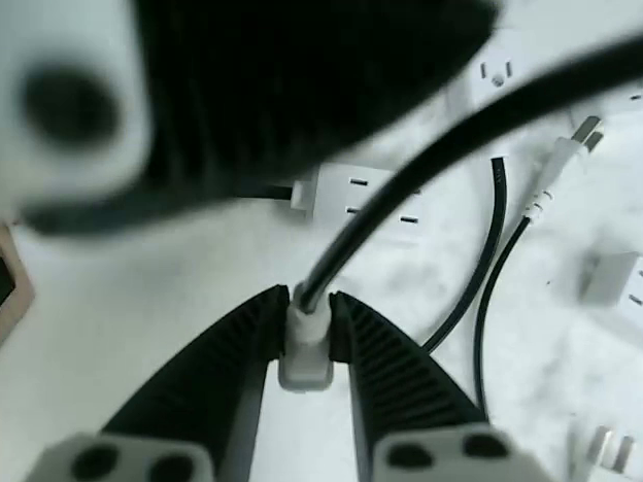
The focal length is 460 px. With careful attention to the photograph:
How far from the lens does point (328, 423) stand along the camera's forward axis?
0.186 m

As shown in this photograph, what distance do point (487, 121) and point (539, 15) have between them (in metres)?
0.207

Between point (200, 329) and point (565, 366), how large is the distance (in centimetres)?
16.0

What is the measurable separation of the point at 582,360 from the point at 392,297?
93 mm

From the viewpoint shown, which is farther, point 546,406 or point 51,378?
point 546,406

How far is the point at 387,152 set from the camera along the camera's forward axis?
0.208 m

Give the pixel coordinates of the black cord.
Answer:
[383,200]

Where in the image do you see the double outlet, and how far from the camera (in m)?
[350, 196], 0.198 m

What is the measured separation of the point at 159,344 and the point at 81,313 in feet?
0.101

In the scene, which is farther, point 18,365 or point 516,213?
point 516,213

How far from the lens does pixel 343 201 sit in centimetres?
19.7

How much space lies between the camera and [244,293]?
18.9cm

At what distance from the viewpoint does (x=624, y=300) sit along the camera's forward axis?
193 millimetres

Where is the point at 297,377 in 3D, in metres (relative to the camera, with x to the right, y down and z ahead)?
(-0.007, 0.037, 0.126)

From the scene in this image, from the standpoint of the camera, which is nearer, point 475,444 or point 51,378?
point 475,444

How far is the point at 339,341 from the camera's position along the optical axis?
0.121 meters

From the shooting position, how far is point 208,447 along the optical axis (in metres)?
0.079

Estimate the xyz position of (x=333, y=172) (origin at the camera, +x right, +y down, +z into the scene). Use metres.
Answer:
(0.005, -0.030, 0.200)

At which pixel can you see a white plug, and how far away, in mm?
(303, 351), 125 mm

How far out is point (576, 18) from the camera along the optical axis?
235mm
